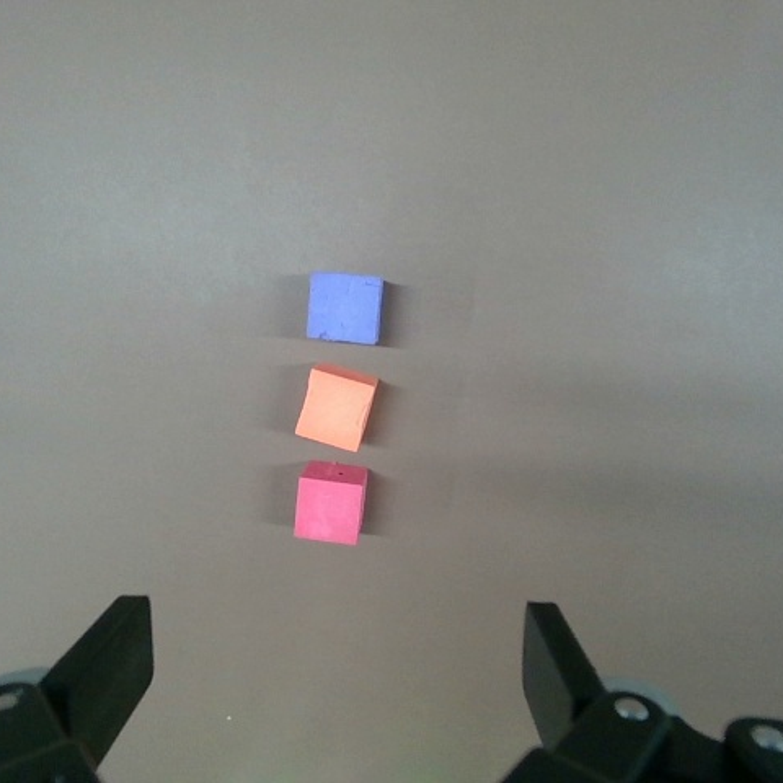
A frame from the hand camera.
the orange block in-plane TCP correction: 0.027 metres left, 0.026 metres up.
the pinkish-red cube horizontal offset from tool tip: 0.033 metres left.
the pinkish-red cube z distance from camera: 0.583 metres.
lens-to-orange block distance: 0.577 metres.
